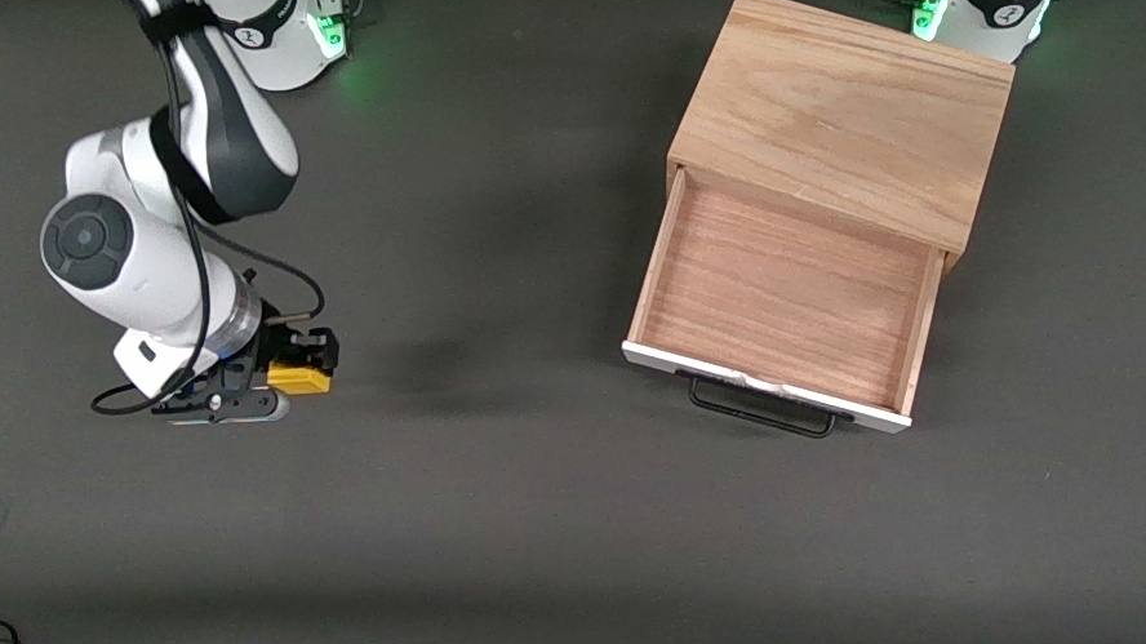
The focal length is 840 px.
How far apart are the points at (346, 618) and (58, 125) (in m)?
0.871
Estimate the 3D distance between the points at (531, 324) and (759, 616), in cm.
46.2
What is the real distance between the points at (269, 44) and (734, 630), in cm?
99.8
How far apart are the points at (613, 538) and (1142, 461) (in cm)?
64.7
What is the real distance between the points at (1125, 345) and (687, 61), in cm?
70.4
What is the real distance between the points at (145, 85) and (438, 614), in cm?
91.7
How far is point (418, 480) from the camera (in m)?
1.053
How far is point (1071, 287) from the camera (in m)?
1.104
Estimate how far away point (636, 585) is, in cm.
99.8
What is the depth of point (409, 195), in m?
1.196
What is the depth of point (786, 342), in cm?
98.4
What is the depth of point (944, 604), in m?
0.973
